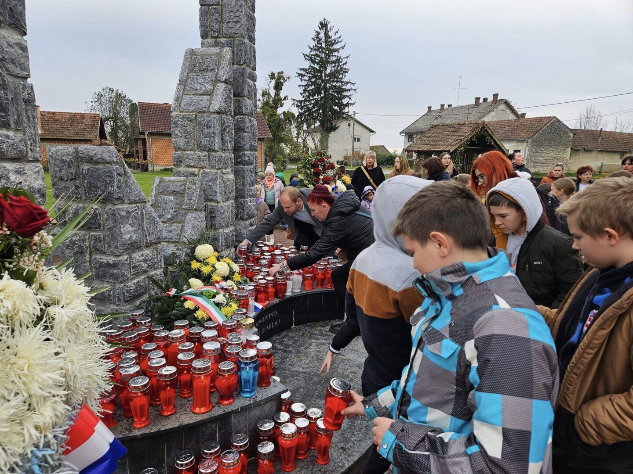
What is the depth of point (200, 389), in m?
2.158
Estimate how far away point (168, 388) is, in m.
2.119
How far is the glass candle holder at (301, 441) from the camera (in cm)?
230.7
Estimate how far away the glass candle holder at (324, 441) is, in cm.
230.3
